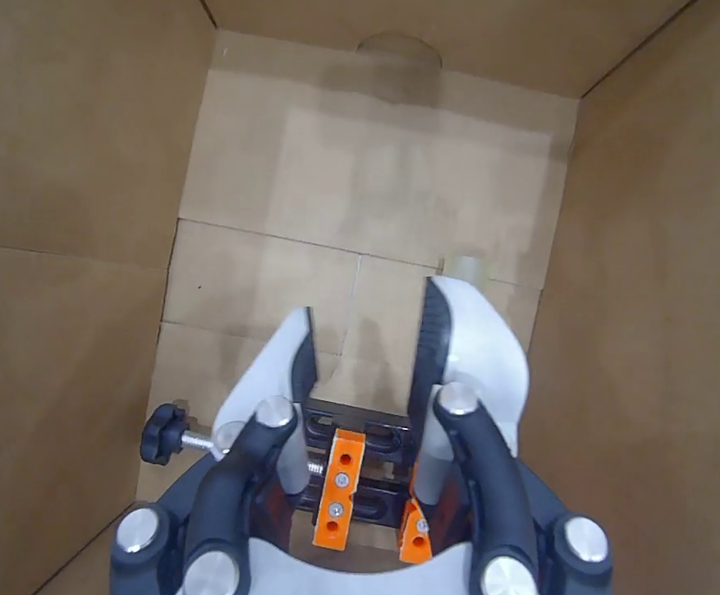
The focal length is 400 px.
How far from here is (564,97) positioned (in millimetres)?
252

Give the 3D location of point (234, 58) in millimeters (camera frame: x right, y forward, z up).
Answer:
(-76, 234, 141)

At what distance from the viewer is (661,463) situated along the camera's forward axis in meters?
0.159

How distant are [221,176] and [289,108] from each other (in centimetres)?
5.8

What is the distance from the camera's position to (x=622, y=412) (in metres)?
0.184

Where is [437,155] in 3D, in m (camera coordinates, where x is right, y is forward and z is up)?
(0.049, 0.249, 0.086)

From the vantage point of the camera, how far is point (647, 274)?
18.2cm

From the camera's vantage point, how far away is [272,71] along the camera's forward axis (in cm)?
23.3

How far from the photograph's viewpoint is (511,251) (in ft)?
0.849

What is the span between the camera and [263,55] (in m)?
0.233

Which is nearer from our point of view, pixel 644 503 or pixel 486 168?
pixel 644 503

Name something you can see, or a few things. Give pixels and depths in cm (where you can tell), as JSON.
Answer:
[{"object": "clamp", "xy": [344, 478]}, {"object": "black screw knob", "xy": [161, 431]}, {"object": "box floor", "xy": [371, 180], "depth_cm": 24.5}]

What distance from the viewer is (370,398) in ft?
0.840

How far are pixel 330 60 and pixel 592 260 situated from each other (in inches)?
7.64

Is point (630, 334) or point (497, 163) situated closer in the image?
point (630, 334)

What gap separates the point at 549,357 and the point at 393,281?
10.8 cm

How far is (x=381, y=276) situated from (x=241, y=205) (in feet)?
0.314
